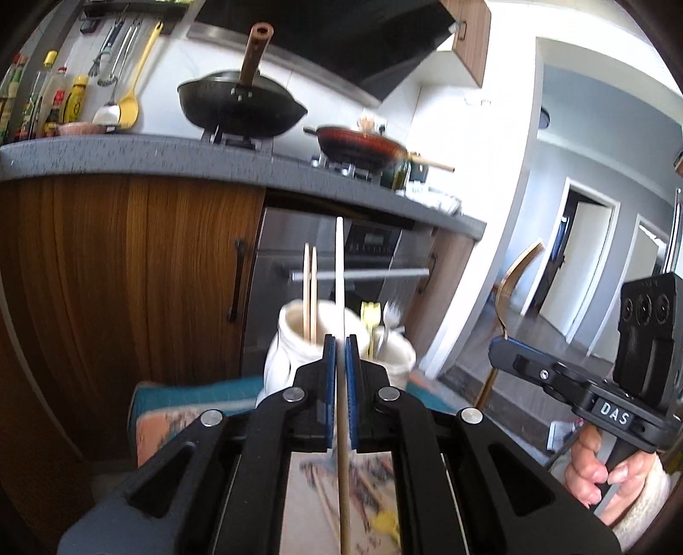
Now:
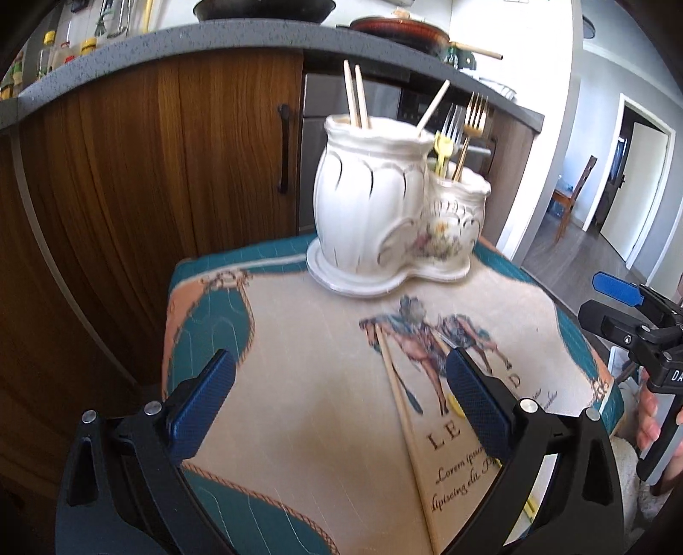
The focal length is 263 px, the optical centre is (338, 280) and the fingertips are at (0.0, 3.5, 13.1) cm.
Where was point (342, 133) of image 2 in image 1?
[295, 343]
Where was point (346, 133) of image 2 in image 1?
[293, 345]
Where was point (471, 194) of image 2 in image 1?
[394, 375]
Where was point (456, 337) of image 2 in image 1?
[377, 474]
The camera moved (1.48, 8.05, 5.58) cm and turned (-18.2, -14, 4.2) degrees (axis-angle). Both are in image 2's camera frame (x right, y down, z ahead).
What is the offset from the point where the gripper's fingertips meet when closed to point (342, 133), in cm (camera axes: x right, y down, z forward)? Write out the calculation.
Match in image 1: (295, 343)
Lens distortion: too large to triangulate
Depth ≈ 15.5 cm
Right of the camera ≈ 0.3 cm
Down from the camera ≈ -9.7 cm
From the fingertips = (right, down, depth) − fingertips = (0.3, -9.7, 15.5) − (0.0, 3.5, 13.1) = (0.3, -13.2, 2.4) cm
Between the fingers? no
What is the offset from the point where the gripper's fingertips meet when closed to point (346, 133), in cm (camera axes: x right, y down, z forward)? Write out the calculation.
Match in image 1: (293, 345)
Lens distortion: too large to triangulate
Depth ≈ 15.4 cm
Right of the camera ≈ 0.5 cm
Down from the camera ≈ -9.6 cm
From the fingertips = (right, down, depth) − fingertips = (0.5, -9.6, 15.4) − (0.0, 3.5, 13.1) = (0.5, -13.1, 2.3) cm
Between the fingers? no
